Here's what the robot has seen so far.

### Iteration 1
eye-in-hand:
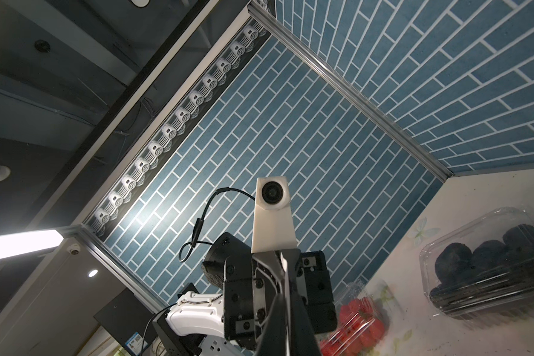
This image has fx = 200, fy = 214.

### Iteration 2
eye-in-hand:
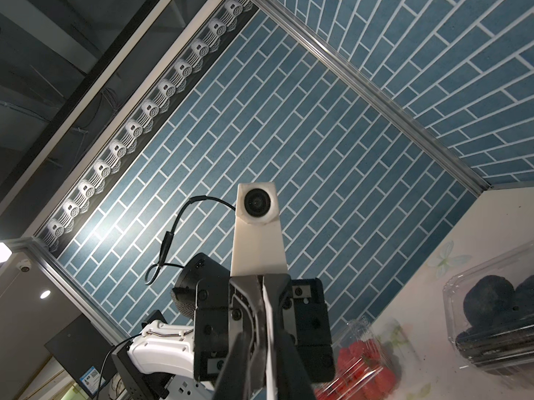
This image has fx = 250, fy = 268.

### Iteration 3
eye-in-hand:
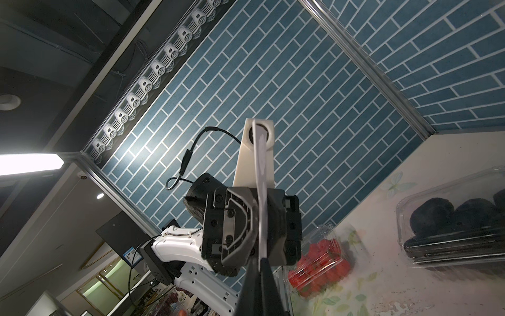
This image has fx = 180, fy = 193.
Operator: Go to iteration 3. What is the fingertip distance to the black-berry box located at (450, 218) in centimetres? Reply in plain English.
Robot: Distance is 42.7 cm.
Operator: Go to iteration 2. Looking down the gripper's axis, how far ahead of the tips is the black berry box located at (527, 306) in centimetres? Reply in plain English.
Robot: Around 16.5 cm forward.
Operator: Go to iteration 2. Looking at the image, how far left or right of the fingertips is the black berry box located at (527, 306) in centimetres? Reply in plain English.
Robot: Maybe 34.3 cm to the right.
